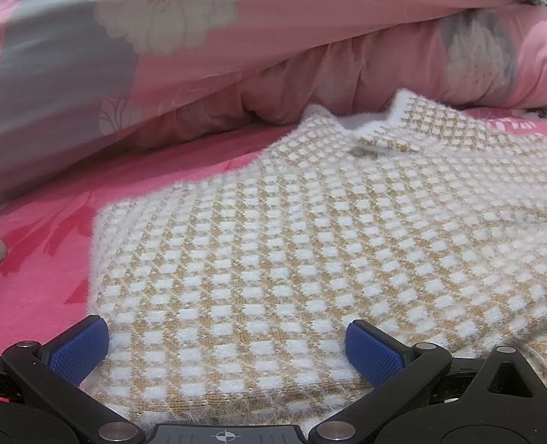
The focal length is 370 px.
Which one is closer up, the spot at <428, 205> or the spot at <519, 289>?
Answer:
the spot at <519, 289>
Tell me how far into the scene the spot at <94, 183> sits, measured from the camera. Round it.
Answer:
0.35 metres
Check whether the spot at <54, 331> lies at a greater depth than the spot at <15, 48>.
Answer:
no
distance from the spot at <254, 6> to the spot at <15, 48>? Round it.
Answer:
0.22 metres
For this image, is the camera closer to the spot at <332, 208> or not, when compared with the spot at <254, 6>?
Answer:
yes
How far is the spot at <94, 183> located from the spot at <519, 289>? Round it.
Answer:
0.37 metres
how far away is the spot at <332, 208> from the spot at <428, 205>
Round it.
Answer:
0.06 metres
